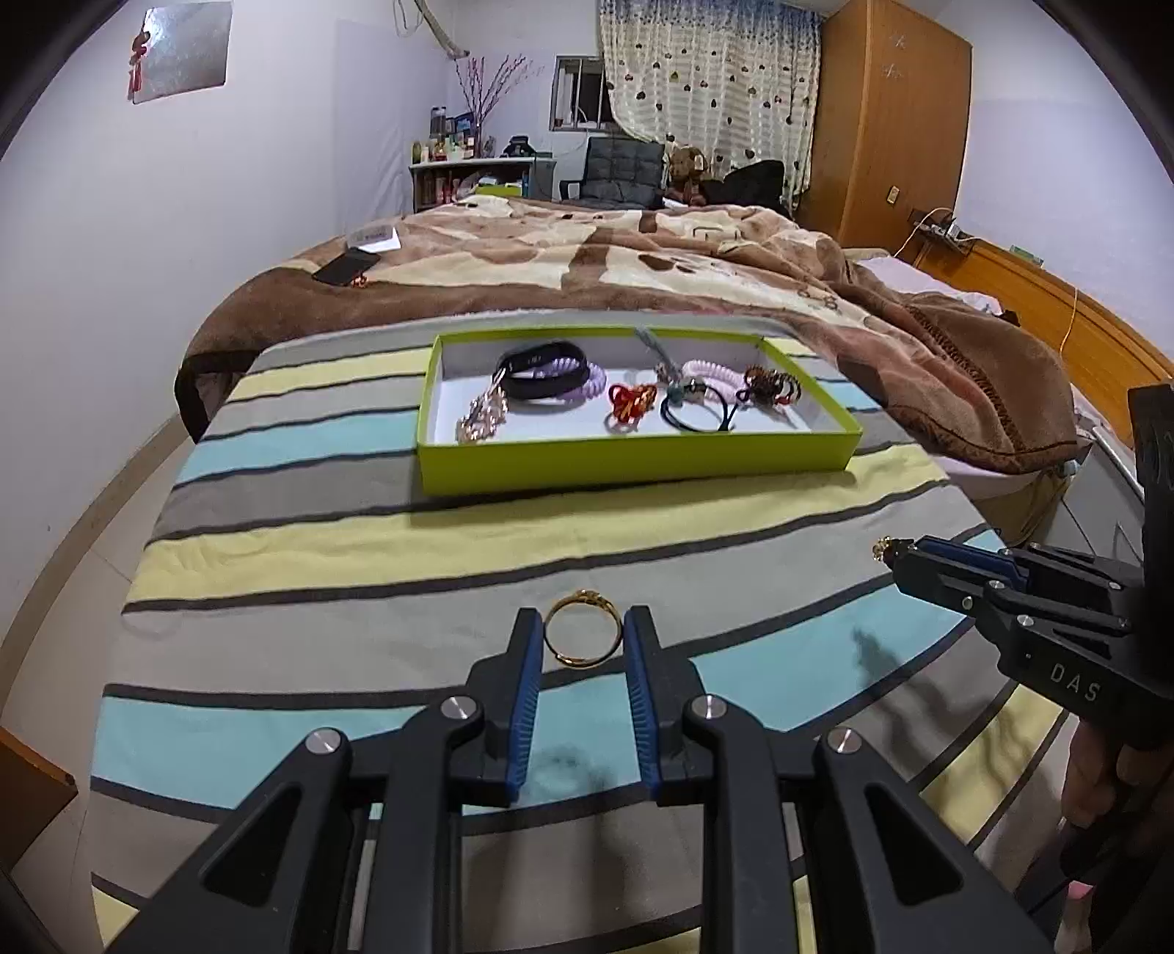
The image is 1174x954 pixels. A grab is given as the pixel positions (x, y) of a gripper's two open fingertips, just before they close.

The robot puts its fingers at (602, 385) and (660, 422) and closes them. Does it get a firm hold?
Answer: No

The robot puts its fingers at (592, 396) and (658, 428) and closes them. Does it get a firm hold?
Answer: Yes

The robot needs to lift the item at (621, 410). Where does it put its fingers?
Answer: [[597, 421], [663, 395]]

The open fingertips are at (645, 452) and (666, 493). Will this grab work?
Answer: Yes

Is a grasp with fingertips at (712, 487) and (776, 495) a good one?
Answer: No

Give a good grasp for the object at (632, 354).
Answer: [[693, 409], [745, 418]]

